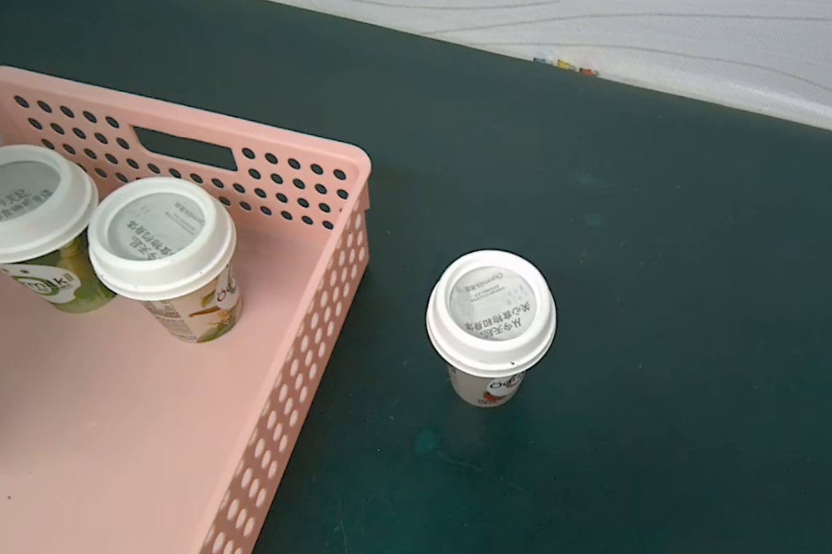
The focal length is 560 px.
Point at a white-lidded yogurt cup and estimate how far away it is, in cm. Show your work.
Position in the image: (491, 304)
Opposite edges: (449, 372), (531, 264)
Size in pixels = sqrt((531 - 449)**2 + (372 - 264)**2) = 136 px
Physical size ~ 7.7 cm
Depth = focal length * physical size / size in pixels = 560 * 7.7 / 136 = 31.7 cm
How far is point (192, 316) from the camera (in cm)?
33.7
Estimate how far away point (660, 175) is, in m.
0.50
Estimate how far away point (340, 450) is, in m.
0.34
